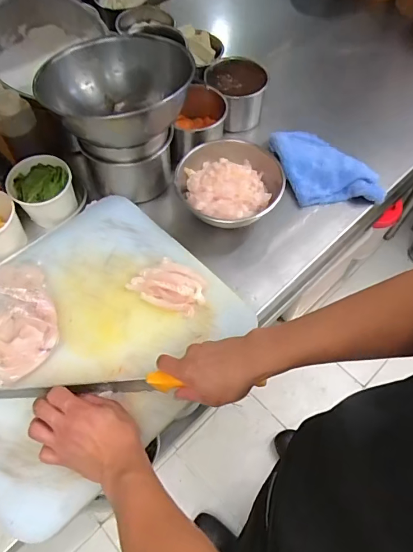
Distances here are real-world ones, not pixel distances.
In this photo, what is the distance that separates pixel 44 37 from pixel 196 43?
27.2cm

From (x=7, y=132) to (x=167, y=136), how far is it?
0.242 metres

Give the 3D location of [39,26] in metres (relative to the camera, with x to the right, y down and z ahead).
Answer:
(-0.288, -0.430, 0.695)

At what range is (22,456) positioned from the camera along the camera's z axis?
479mm

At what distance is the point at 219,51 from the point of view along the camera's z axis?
796 mm

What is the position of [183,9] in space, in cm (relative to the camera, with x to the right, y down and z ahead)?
(-7.0, -82.6, 125.0)

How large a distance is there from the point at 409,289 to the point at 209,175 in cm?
37.6

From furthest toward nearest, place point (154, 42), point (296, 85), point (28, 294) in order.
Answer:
point (296, 85) > point (154, 42) > point (28, 294)

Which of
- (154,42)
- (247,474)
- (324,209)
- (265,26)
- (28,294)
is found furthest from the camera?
(265,26)

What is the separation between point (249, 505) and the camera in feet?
3.767

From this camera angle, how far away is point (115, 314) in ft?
1.861

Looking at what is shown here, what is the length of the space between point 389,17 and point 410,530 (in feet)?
3.593

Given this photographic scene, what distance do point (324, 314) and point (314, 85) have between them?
860 mm

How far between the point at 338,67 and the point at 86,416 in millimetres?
985

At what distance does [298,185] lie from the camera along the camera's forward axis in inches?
27.44

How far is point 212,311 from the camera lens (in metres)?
0.582

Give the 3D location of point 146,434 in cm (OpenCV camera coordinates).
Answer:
(-7.4, 19.3, 49.2)

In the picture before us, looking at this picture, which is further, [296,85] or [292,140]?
[296,85]

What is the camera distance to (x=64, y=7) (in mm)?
675

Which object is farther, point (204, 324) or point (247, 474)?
point (247, 474)

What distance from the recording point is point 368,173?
2.297 ft

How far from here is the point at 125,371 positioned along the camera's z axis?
0.534 metres

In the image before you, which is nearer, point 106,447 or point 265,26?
point 106,447
